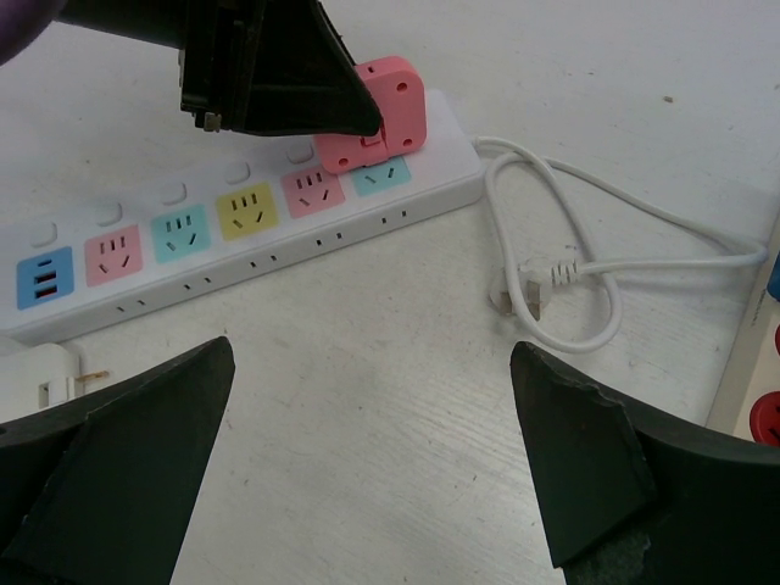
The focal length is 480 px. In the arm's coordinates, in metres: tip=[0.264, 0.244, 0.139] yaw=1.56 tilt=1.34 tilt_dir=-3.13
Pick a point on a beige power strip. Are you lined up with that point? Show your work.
Beige power strip: at (746, 407)
Where the gripper would land if it went straight down: (403, 429)
Offset right in the image ≈ 0.163 m
Offset up in the image ≈ 0.001 m
Image right, in the arm's axes = (cos(yaw), sin(yaw)) = (cos(1.56), sin(1.56)) = (0.011, 1.000)
Image up, in the arm's axes = (-sin(yaw), cos(yaw)) = (-1.000, 0.011)
Move = offset right × image right + offset up × image up = 0.163 × (0.011, 1.000) + 0.001 × (-1.000, 0.011) = (0.001, 0.163) m
Goal = tip + move = (0.264, 0.244) + (0.001, 0.163) = (0.265, 0.407) m
Distance to move = √(0.001² + 0.163²) = 0.163 m
Lined up (within 0.02 m)? 0.163 ≥ 0.02, so no
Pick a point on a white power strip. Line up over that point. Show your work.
White power strip: at (212, 226)
Where the gripper would land if it went straight down: (403, 429)
Offset right in the image ≈ -0.111 m
Offset up in the image ≈ 0.115 m
Image right, in the arm's axes = (cos(yaw), sin(yaw)) = (cos(1.56), sin(1.56)) = (0.011, 1.000)
Image up, in the arm's axes = (-sin(yaw), cos(yaw)) = (-1.000, 0.011)
Move = offset right × image right + offset up × image up = -0.111 × (0.011, 1.000) + 0.115 × (-1.000, 0.011) = (-0.116, -0.110) m
Goal = tip + move = (0.264, 0.244) + (-0.116, -0.110) = (0.148, 0.134) m
Distance to move = √((-0.116)² + (-0.110)²) = 0.160 m
Lined up before the move (within 0.02 m)? 0.160 ≥ 0.02, so no
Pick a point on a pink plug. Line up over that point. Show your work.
Pink plug: at (396, 88)
Where the gripper would land if it went straight down: (403, 429)
Offset right in the image ≈ 0.004 m
Offset up in the image ≈ 0.162 m
Image right, in the arm's axes = (cos(yaw), sin(yaw)) = (cos(1.56), sin(1.56)) = (0.011, 1.000)
Image up, in the arm's axes = (-sin(yaw), cos(yaw)) = (-1.000, 0.011)
Move = offset right × image right + offset up × image up = 0.004 × (0.011, 1.000) + 0.162 × (-1.000, 0.011) = (-0.162, 0.006) m
Goal = tip + move = (0.264, 0.244) + (-0.162, 0.006) = (0.102, 0.250) m
Distance to move = √((-0.162)² + 0.006²) = 0.162 m
Lined up before the move (within 0.02 m)? 0.162 ≥ 0.02, so no
